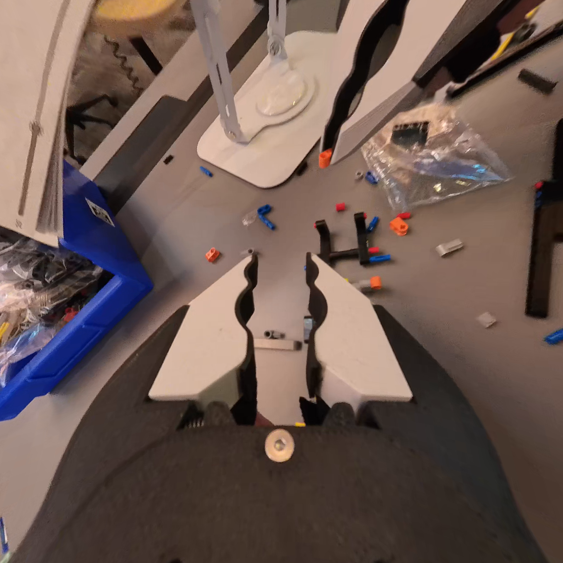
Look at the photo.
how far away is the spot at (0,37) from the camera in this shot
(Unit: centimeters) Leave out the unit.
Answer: 10.5
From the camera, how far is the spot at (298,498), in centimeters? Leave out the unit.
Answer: 4.2
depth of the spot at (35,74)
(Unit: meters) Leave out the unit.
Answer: 0.111
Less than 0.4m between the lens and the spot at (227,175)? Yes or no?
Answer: yes
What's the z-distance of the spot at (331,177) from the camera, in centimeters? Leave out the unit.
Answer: 24.4
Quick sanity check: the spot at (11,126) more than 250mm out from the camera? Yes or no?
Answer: no
